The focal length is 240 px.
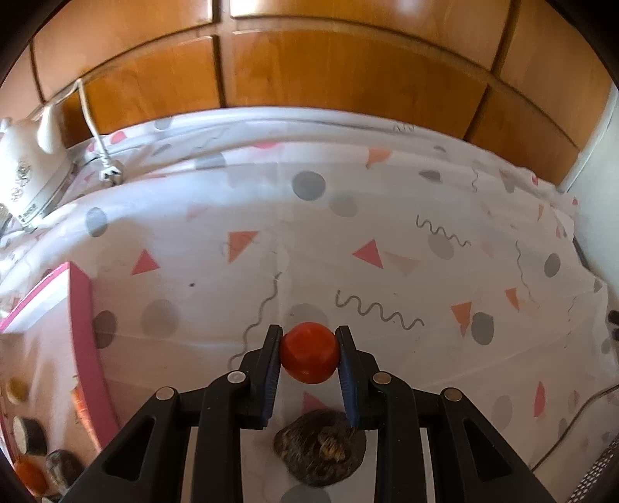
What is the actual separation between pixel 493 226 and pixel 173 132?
0.428 meters

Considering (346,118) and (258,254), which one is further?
(346,118)

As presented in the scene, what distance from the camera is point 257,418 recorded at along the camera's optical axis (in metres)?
0.061

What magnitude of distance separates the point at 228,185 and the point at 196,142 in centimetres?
11.4

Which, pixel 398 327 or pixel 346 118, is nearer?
pixel 398 327

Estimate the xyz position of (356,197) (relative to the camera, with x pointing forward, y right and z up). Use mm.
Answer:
(215, 46, 68)

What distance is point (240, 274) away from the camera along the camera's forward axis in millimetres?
168

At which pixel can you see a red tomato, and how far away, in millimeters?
[310,352], 97 millimeters

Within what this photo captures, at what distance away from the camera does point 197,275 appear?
0.534 ft

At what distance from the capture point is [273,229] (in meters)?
0.191

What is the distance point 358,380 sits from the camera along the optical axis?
75 millimetres

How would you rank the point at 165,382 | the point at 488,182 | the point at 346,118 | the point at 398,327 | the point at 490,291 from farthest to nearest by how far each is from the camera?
the point at 346,118
the point at 488,182
the point at 490,291
the point at 398,327
the point at 165,382

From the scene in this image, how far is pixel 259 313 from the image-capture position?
0.154m

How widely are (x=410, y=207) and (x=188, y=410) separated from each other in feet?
0.780

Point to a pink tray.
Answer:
[82, 329]

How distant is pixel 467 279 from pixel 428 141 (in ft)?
0.743

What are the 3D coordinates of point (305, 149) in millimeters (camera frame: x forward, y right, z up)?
(204, -3, 113)

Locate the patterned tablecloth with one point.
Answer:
[386,217]

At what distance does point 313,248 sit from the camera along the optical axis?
0.607 ft

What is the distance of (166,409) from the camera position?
0.176 ft
